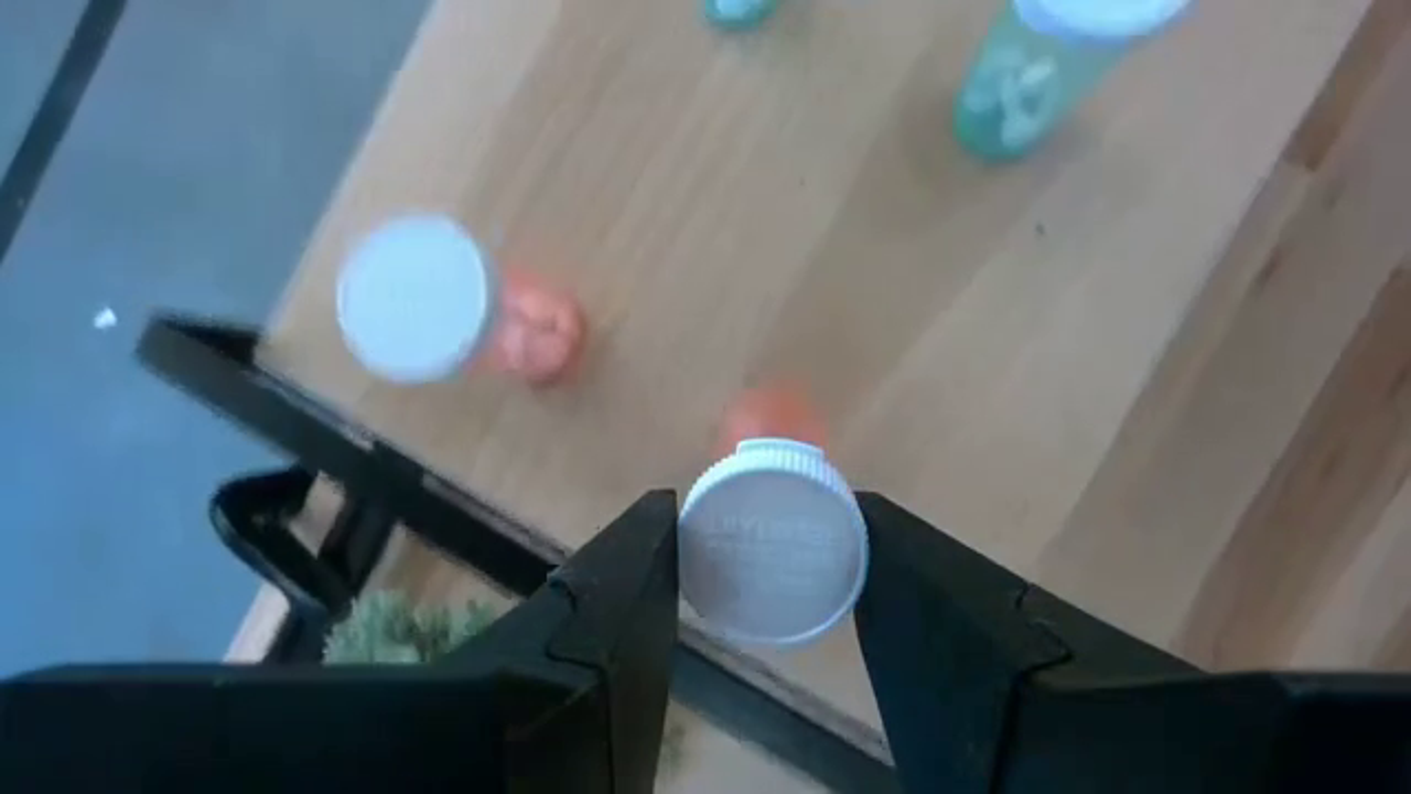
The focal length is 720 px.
Prompt: Reading the image line by line, starting at the top like a page of text, which of the pale green medicine bottle at pixel [1054, 45] or the white cap at pixel [419, 285] comes earlier?
Response: the pale green medicine bottle

Prompt: If the pale green medicine bottle at pixel [1054, 45] were moved to the other side of the white cap at pixel [419, 285], which way would it travel in the picture, right or left?
Response: left

Prompt: Counting pixel columns from the left edge, does the pale green medicine bottle at pixel [1054, 45] come before the middle column?
Response: no

Prompt: Drag the white cap at pixel [419, 285] horizontally toward the nearest side edge of the frame. Which of its sides is at the front, left or right?
Response: left

